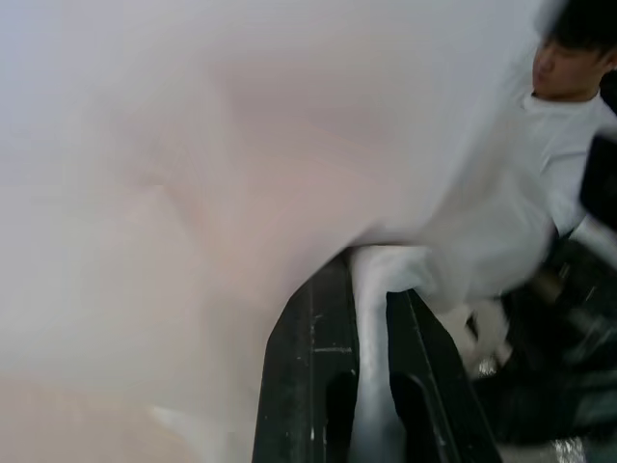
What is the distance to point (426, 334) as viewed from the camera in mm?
63

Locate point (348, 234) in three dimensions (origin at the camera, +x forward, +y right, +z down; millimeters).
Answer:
(78, 8, 0)

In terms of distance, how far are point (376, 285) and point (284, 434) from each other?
3.1 cm

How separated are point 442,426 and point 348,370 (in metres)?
0.015

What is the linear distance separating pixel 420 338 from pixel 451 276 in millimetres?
30

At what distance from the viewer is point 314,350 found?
0.197 feet

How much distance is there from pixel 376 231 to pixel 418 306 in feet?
0.061

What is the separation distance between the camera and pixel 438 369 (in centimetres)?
5.8

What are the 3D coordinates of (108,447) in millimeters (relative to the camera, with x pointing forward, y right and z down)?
(126, -68, 72)

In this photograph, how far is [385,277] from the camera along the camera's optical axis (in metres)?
0.072

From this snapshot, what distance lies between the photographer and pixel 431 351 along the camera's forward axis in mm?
61

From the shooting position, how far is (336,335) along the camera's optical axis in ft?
0.206

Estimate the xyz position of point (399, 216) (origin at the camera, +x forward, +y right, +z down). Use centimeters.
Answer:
(8.4, 2.0, -0.4)

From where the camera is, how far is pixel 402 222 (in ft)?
0.274

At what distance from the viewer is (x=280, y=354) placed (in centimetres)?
6.1

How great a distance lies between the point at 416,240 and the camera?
83 mm
